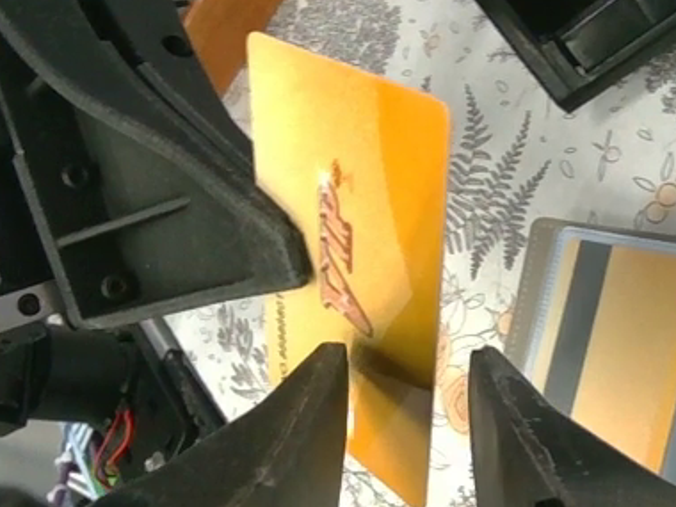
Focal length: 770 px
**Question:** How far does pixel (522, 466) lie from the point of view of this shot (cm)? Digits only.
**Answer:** 8.4

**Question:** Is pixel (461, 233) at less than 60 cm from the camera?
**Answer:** Yes

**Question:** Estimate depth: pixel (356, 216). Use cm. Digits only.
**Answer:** 13.8

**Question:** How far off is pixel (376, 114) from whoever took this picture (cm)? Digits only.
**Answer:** 12.6

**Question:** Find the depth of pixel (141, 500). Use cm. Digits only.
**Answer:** 7.5

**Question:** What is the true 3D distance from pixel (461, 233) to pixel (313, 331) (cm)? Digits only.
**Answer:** 20.1

